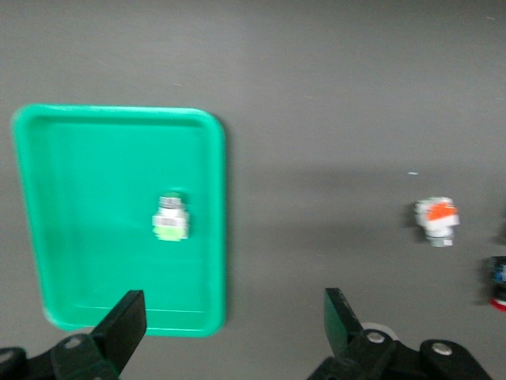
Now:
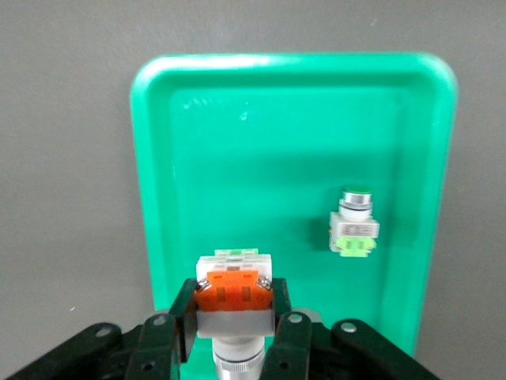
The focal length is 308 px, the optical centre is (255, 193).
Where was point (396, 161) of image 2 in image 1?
[202, 176]
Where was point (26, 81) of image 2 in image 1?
out of view
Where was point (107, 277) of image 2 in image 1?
[10, 251]
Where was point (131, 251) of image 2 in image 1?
[27, 232]
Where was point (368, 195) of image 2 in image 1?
[175, 199]
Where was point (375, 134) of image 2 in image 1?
[185, 157]
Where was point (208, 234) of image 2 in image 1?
[79, 222]
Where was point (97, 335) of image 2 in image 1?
on the gripper
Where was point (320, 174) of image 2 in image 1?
[151, 183]
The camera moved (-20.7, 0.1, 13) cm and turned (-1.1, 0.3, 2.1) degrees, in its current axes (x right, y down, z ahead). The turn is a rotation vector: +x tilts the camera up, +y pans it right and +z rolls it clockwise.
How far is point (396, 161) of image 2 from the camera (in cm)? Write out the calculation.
In image 1: (202, 176)
Lens distortion: small
Corrected for the turn = (202, 176) rotated by (1.1, -0.3, -2.1) degrees = (200, 172)
Shift in x = 200 − 396 = -196 px
Pixels from centre = 200 − 255 = -55 px
Depth = (focal length × move right − pixels from centre × move ahead) ÷ shift = (308 × (-20.7) − (-55) × 13) ÷ (-196) = (-6375.6 − (-715)) ÷ (-196) = -5660.6 ÷ (-196) = 28.9 cm
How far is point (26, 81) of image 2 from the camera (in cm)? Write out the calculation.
In image 1: out of view, so can't triangulate
Estimated depth ≈ 26.9 cm
